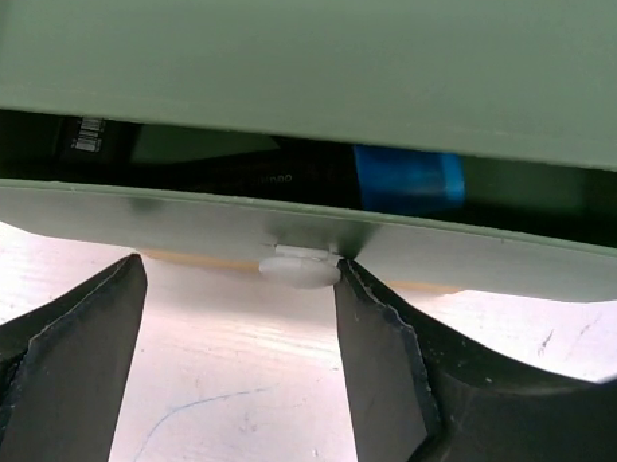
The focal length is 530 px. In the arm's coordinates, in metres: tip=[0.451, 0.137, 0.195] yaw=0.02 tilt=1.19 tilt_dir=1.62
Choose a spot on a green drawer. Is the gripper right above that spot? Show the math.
Green drawer: at (496, 24)
Spot straight below the gripper: (269, 328)
Gap right in the picture ≈ 0.062 m
Gap up in the picture ≈ 0.047 m
Picture right, in the arm's axes = (cos(yaw), sin(yaw)) = (cos(0.02), sin(0.02)) = (1.000, 0.020)
Picture up, in the arm's axes = (-sin(yaw), cos(yaw)) = (-0.020, 1.000)
Move = gap right × picture right + gap up × picture up = 0.062 × (1.000, 0.020) + 0.047 × (-0.020, 1.000) = (0.061, 0.048) m
Target = tip + move = (0.451, 0.137) + (0.061, 0.048) = (0.512, 0.185) m
Length of the move = √(0.061² + 0.048²) = 0.078 m
Lined up (within 0.02 m)? 0.078 ≥ 0.02, so no
